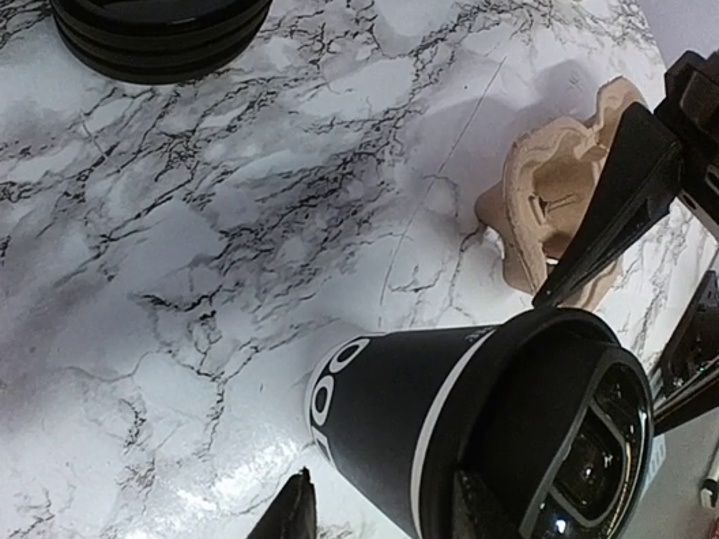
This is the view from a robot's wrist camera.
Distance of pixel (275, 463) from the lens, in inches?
7.3

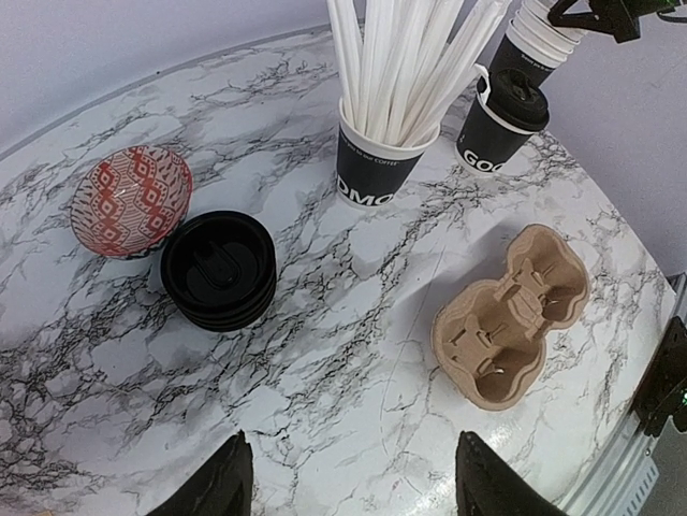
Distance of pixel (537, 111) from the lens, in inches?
12.6

